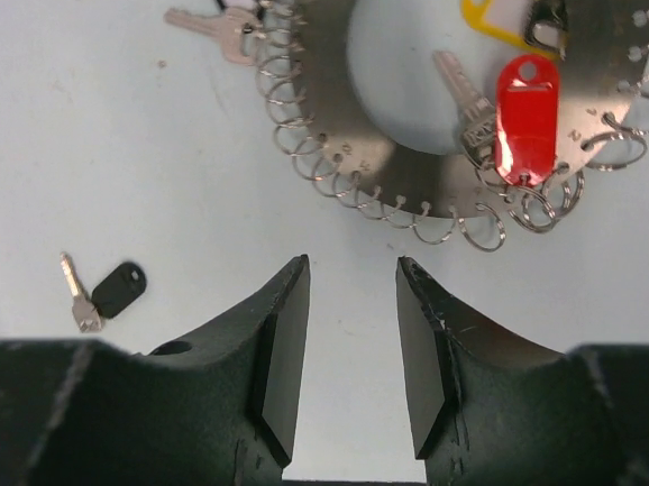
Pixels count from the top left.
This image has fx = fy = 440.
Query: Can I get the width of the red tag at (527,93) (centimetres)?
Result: Roughly 2.1 cm.
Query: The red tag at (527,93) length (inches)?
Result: Roughly 1.9 in.
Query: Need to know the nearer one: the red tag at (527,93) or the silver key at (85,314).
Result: The red tag.
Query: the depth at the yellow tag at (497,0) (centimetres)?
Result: Roughly 16.8 cm.
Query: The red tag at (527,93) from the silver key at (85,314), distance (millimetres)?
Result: Roughly 282 mm.
